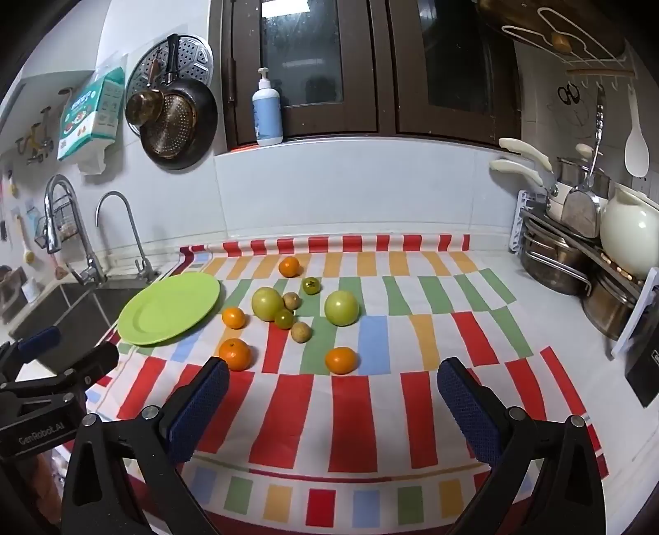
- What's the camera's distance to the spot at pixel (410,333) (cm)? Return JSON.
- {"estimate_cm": 33.0}
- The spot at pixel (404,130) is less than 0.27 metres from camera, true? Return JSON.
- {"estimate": false}
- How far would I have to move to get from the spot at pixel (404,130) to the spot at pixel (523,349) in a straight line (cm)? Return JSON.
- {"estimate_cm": 50.5}
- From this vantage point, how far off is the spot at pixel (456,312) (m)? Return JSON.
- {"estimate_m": 0.361}
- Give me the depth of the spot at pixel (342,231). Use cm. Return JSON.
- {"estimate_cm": 55.9}
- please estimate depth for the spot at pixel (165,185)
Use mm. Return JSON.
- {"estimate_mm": 507}
